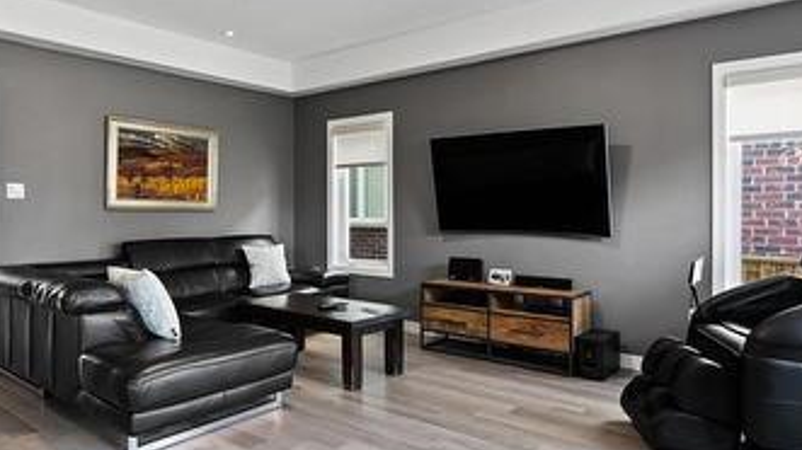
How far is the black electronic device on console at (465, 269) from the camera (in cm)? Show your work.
Opposite edges: (447, 267), (484, 270)
Physical span ≈ 32.4 cm
Span in the image = sqrt((484 - 447)^2 + (270 - 267)^2) = 37 px
Focal length ≈ 560 px
Depth = focal length * physical span / span in the image = 560 * 32.4 / 37 = 490.4 cm
